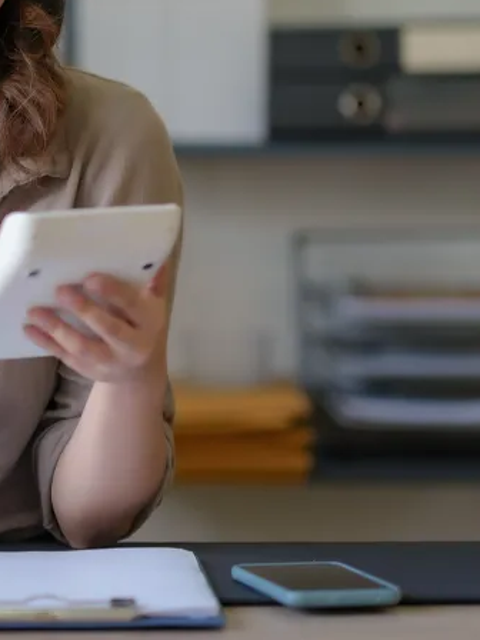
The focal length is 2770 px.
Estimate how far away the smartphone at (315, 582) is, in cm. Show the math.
Edge pixels: (244, 585), (398, 586)
Real size across the line of sight ~ 9.9 cm
Apparent size = sqrt((398 - 244)**2 + (586 - 585)**2) = 154 px
Distance from the camera = focal length * real size / apparent size = 2770 * 9.9 / 154 = 178.1 cm
